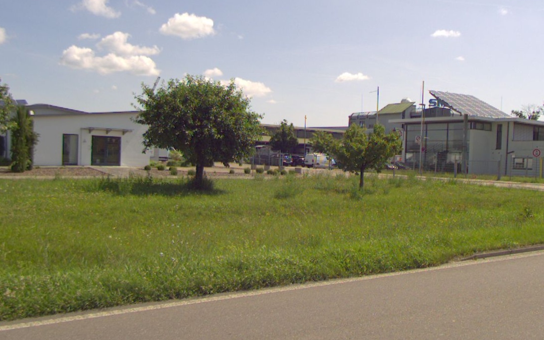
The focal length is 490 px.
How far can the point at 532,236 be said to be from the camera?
32.2 feet

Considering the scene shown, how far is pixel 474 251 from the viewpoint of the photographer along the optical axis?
8477 millimetres

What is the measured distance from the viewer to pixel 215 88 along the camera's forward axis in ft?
57.1

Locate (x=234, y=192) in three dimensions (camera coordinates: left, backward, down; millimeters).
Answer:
(1277, -16846, 747)

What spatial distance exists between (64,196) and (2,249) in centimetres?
591

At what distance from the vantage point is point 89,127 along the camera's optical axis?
38.9 m

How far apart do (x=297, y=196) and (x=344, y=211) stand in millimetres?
1708

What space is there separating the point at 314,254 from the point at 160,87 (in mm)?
11792

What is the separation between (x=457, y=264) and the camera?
747 cm

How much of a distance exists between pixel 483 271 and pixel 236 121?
453 inches

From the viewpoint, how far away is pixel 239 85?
61.7 ft

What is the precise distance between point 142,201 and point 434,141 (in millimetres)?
60314

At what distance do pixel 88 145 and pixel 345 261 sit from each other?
3549cm

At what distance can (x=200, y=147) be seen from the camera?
16951 millimetres

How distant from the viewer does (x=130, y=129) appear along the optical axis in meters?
40.7

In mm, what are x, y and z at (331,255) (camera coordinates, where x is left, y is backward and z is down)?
(-880, -7241, 1206)

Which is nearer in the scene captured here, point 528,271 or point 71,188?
point 528,271

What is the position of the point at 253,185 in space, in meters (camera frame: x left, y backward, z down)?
(0.75, -20.18, 0.59)

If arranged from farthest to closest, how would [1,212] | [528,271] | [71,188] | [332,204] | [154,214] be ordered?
[332,204] → [71,188] → [154,214] → [1,212] → [528,271]

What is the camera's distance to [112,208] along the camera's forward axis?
506 inches

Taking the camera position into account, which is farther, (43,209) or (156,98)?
(156,98)

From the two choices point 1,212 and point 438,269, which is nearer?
point 438,269

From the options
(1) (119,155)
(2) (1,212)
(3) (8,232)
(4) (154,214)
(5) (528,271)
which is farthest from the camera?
(1) (119,155)
